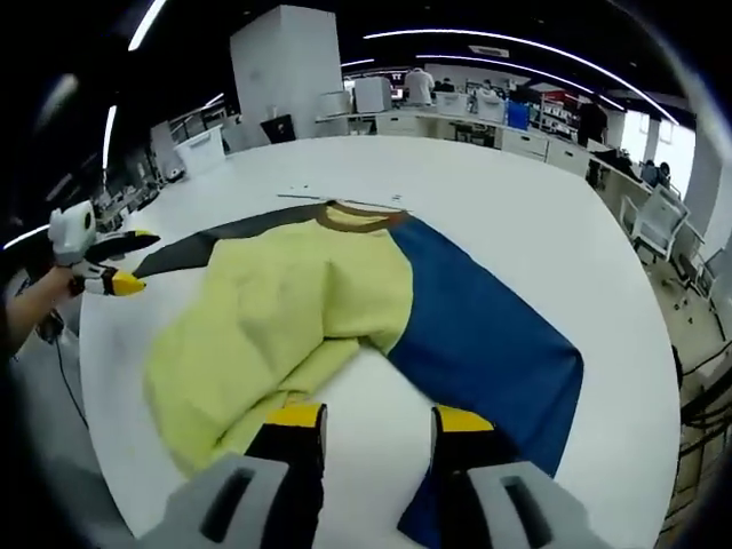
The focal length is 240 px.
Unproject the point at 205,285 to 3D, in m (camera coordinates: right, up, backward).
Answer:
(-0.221, 0.012, -0.259)

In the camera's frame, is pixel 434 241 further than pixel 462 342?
Yes

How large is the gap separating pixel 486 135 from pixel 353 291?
4.562 m

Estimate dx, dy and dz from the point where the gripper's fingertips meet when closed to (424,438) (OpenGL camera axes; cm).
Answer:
(2.2, -4.1, -1.1)

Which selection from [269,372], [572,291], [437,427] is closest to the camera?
[437,427]

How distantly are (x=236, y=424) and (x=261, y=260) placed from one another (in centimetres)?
20.1

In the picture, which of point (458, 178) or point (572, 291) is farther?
point (458, 178)

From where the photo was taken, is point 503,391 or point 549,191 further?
point 549,191

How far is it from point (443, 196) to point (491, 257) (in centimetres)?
17.3

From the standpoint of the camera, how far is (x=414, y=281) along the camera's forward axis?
230mm

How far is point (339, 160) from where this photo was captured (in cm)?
57.6

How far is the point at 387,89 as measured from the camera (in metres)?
1.708

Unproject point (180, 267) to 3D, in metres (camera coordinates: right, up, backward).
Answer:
(-0.323, 0.046, -0.303)

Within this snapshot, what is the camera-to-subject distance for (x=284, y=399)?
0.522 feet

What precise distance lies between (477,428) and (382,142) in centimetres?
86.2

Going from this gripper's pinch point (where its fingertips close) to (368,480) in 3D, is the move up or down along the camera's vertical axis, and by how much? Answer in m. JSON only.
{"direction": "down", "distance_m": 0.063}

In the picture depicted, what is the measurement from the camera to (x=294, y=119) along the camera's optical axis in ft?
6.665

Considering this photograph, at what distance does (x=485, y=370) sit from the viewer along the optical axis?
161 mm

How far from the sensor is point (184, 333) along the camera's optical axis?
0.683 ft

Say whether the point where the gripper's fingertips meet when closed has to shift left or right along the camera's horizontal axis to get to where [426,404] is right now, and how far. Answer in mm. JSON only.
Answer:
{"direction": "right", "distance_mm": 25}

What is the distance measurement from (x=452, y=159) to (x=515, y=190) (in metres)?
0.217

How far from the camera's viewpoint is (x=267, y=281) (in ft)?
0.821

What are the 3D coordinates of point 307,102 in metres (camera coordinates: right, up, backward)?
(-0.765, 2.169, -2.005)

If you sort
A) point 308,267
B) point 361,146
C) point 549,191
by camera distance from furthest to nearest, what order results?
point 361,146
point 549,191
point 308,267

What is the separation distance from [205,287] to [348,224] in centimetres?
21.1

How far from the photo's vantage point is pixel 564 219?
0.327m

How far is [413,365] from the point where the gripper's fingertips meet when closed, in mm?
50
